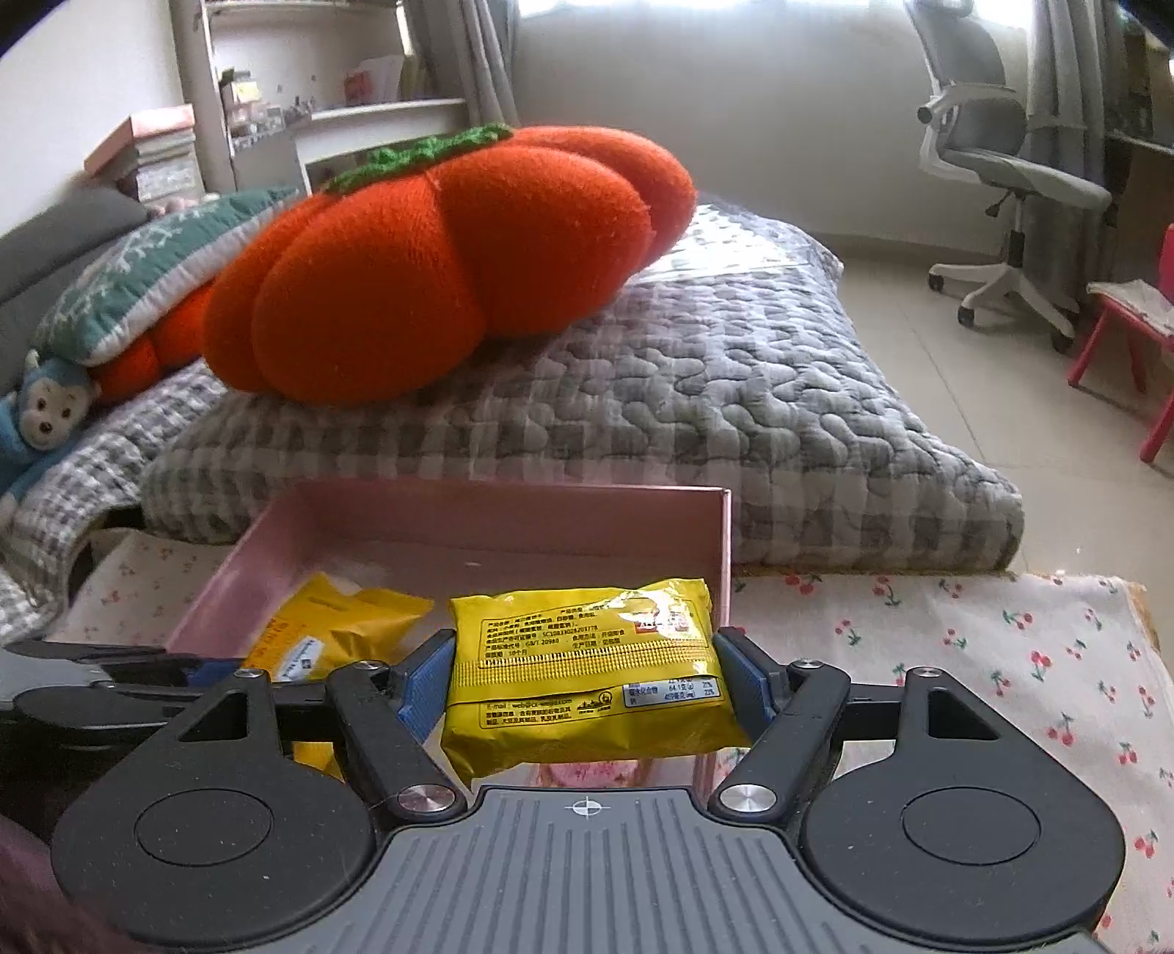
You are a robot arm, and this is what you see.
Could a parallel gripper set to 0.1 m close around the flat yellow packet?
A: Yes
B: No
A
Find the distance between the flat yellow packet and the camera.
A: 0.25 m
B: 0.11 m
B
